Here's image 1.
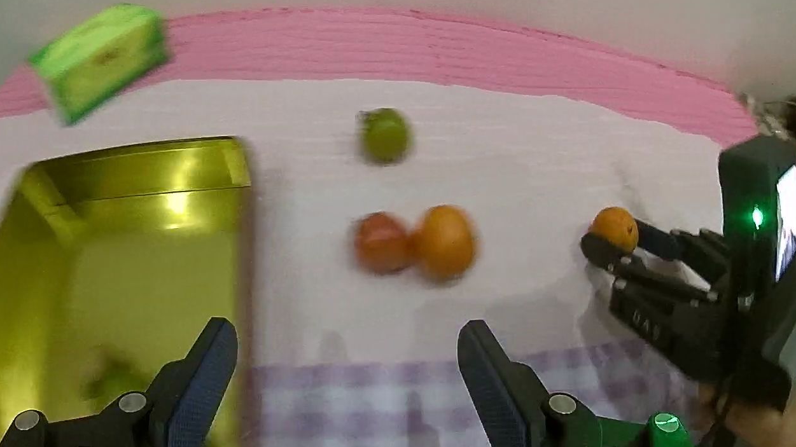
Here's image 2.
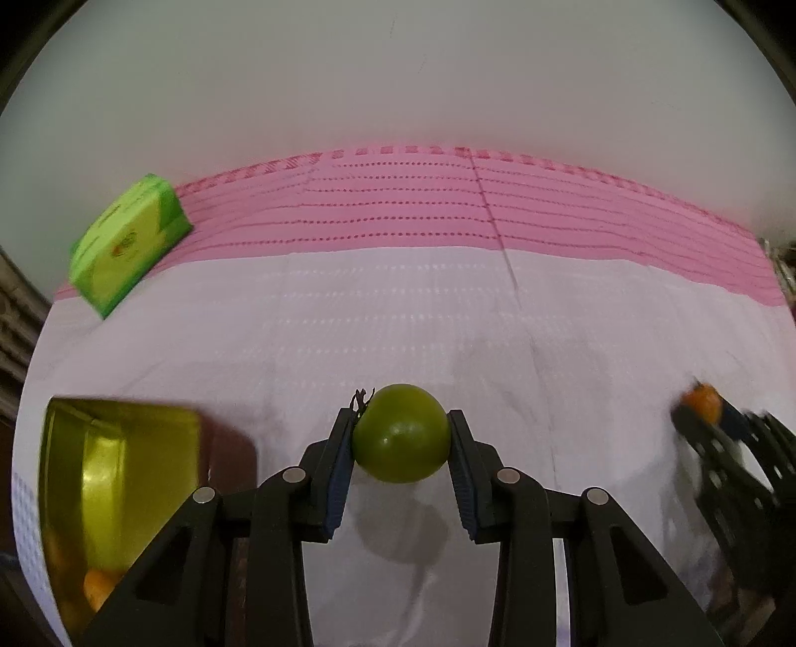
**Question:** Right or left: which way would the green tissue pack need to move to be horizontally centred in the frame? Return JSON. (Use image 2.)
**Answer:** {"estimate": "right"}

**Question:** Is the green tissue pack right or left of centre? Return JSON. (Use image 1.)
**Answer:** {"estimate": "left"}

